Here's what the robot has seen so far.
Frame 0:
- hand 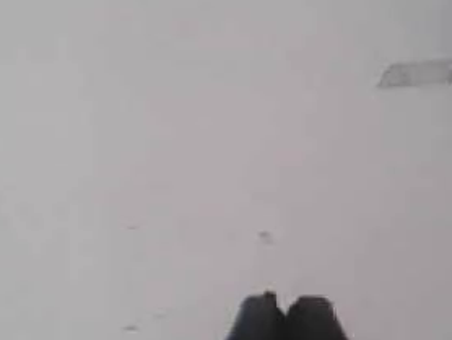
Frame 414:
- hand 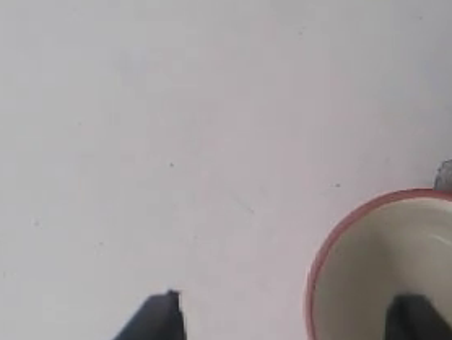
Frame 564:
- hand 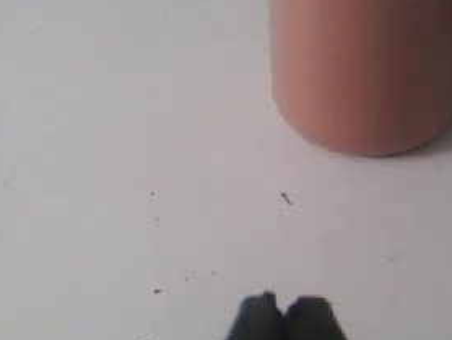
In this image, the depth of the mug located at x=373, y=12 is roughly two hundred seventy-eight millimetres.
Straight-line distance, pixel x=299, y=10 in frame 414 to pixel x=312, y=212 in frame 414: one hundred one millimetres.
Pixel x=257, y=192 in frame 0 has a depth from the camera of three hundred thirty-eight millimetres.
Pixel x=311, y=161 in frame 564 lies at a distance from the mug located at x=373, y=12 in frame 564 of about seventy-five millimetres.
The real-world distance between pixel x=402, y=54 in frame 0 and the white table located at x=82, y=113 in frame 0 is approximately one hundred sixty-five millimetres.
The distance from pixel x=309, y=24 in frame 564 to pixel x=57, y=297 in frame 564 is one hundred thirty-three millimetres.
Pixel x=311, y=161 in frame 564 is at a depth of three hundred twenty-eight millimetres.
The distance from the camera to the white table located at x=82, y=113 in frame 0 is three hundred ninety-one millimetres.
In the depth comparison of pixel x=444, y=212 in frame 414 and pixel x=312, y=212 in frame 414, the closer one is pixel x=444, y=212 in frame 414.
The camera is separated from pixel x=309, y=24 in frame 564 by two hundred ninety-one millimetres.
